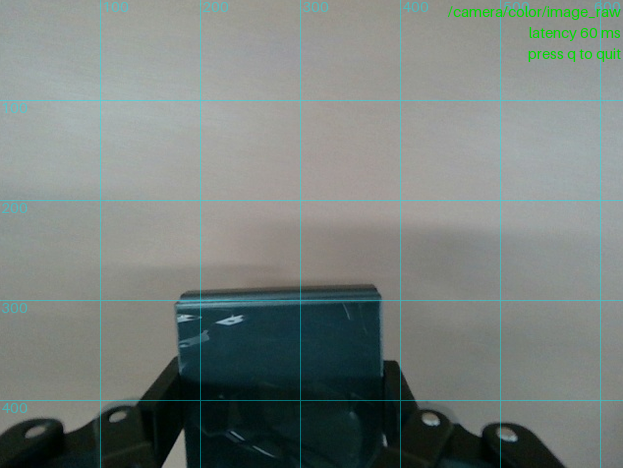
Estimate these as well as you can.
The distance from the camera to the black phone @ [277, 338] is 141 mm.
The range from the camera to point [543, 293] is 222 mm.
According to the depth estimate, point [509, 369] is 227 mm from the camera.
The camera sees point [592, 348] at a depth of 228 mm.
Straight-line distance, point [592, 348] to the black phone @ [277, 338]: 206 mm.
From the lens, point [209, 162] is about 202 mm away.
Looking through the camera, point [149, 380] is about 217 mm away.
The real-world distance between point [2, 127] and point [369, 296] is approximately 203 mm.
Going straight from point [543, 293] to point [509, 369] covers 50 mm.
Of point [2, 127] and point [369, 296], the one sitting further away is point [2, 127].
